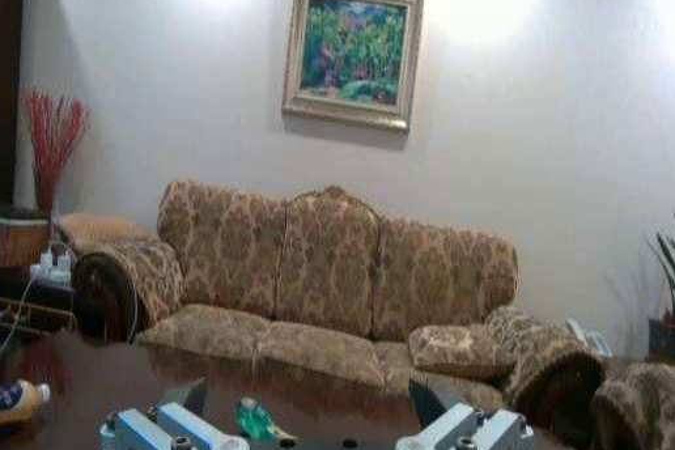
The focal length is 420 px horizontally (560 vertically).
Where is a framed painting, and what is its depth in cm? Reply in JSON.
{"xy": [356, 28], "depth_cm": 263.0}
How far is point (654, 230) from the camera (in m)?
2.518
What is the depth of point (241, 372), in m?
1.423
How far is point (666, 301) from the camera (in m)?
2.531
